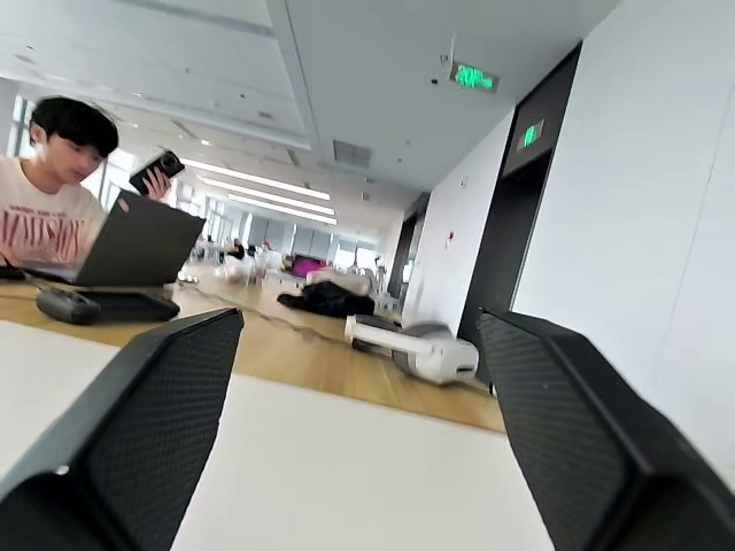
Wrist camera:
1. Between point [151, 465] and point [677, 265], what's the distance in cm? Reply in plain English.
My estimate is 153.7 centimeters.
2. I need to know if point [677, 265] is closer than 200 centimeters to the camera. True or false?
True
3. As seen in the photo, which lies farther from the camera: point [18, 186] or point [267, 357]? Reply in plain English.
The more distant is point [18, 186].
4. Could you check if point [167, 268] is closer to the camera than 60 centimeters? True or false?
False
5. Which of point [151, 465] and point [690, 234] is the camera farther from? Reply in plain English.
Farther: point [690, 234]
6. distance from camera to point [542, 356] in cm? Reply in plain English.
Depth: 7.1 centimeters.
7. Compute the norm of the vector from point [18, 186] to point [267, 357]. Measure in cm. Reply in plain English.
They're about 90.8 centimeters apart.
